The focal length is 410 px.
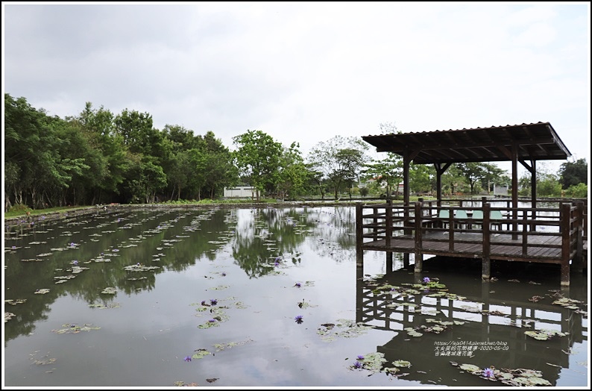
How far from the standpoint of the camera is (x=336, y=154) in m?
42.2

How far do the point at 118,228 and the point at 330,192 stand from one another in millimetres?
36515

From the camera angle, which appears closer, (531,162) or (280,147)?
(531,162)

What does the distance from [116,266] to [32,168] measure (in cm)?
1752

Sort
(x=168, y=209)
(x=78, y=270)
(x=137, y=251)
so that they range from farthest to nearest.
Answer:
1. (x=168, y=209)
2. (x=137, y=251)
3. (x=78, y=270)

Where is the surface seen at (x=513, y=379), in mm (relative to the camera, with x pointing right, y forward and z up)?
(1790, 3338, -1514)

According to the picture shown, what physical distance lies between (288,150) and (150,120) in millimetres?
14011

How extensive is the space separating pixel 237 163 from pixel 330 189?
14.2 meters

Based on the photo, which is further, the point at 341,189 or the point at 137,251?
the point at 341,189

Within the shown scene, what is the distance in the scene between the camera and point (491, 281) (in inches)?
269

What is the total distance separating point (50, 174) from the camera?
23344 millimetres

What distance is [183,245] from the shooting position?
37.0 ft

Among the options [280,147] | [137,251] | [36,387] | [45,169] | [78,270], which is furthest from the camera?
[280,147]

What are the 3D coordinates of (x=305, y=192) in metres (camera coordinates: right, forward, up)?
(1.04, 45.31, 0.29)

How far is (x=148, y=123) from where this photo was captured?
3978 centimetres

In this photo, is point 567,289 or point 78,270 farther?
point 78,270

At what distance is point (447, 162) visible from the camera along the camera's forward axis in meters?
11.2

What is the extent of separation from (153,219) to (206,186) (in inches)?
922

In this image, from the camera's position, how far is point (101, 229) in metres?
15.6

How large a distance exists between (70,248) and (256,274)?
246 inches

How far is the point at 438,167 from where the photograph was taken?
11.4 meters

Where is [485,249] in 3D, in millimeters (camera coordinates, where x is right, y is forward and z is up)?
(3192, 6816, -909)

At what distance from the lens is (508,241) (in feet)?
26.1
